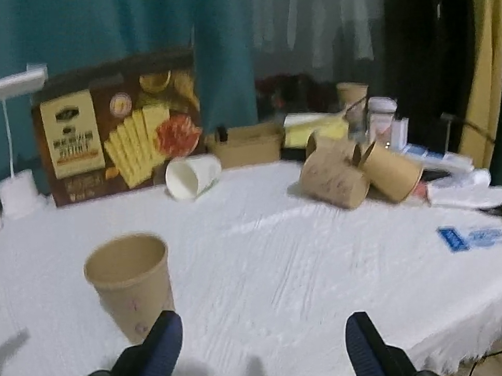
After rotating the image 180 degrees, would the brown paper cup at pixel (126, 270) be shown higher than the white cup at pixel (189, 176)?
yes
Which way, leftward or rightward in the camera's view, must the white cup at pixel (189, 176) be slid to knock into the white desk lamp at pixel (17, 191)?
leftward
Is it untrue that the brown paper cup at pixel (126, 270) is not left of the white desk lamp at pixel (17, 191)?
no
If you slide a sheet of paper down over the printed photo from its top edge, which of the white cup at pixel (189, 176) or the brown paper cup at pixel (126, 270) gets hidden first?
the white cup
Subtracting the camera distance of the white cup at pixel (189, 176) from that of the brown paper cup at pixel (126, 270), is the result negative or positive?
negative
